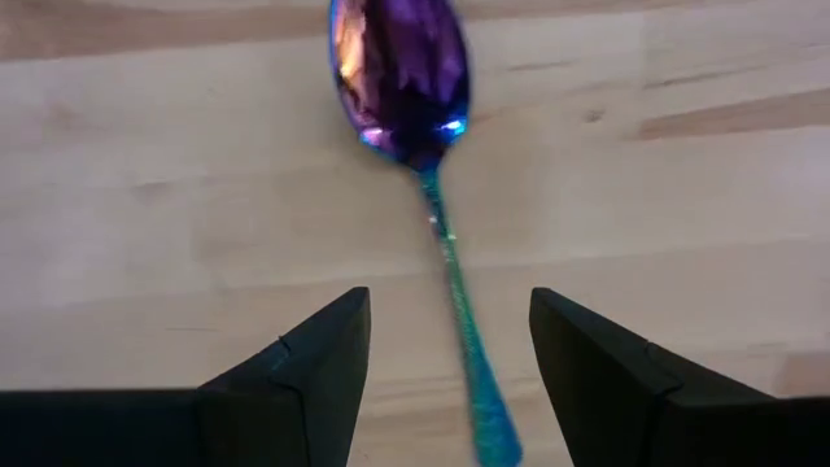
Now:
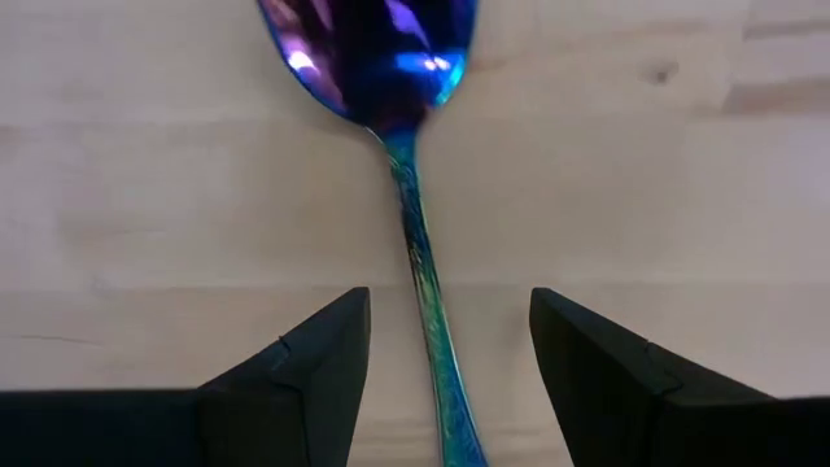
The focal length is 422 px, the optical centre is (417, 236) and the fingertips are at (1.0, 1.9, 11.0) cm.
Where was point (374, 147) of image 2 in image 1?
[410, 178]
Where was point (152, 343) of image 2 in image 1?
[256, 327]
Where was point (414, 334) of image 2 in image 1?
[444, 308]
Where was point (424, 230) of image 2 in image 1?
[450, 232]
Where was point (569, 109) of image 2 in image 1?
[539, 142]
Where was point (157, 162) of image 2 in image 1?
[261, 198]
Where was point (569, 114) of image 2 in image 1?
[540, 146]
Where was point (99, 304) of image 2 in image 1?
[220, 300]
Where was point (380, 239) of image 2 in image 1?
[418, 240]
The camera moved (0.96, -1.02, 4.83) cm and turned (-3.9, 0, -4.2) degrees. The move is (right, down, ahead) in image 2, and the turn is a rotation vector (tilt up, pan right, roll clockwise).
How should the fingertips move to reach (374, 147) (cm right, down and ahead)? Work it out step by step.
Match in image 1: (410, 178)
Lens distortion: small
Corrected for the turn = (410, 178) rotated by (3.9, 0, 4.2) degrees = (415, 148)
Shift in x = 415 - 374 = 41 px
Pixels from centre = 415 - 417 = -2 px
Depth = (focal length × move right - pixels from centre × move ahead) / shift = (422 × 0.96 - (-2) × 4.83) / 41 = (405.12 - (-9.66)) / 41 = 414.78 / 41 = 10.1 cm
Right of the camera = (x - centre x) × depth / focal length = (374 - 417) × 10.1 / 422 = -1.0 cm
Down from the camera = (y - centre y) × depth / focal length = (147 - 236) × 10.1 / 422 = -2.1 cm
From the fingertips = (right, down, depth) - fingertips = (-1.0, -2.1, 10.1) - (1.0, 1.9, 11.0) = (-2.0, -4.0, -0.9) cm
Would closing now pinch that exact spot? no
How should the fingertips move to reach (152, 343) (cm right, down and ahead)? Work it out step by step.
Match in image 1: (256, 327)
Lens distortion: small
Corrected for the turn = (256, 327) rotated by (3.9, 0, 4.2) degrees = (253, 286)
Shift in x = 253 - 152 = 101 px
Pixels from centre = 253 - 417 = -164 px
Depth = (focal length × move right - pixels from centre × move ahead) / shift = (422 × 0.96 - (-164) × 4.83) / 101 = (405.12 - (-792.12)) / 101 = 1197.24 / 101 = 11.9 cm
Right of the camera = (x - centre x) × depth / focal length = (152 - 417) × 11.9 / 422 = -7.5 cm
Down from the camera = (y - centre y) × depth / focal length = (343 - 236) × 11.9 / 422 = 3.0 cm
From the fingertips = (right, down, depth) - fingertips = (-7.5, 3.0, 11.9) - (1.0, 1.9, 11.0) = (-8.5, 1.1, 0.9) cm
Would closing now pinch that exact spot? no
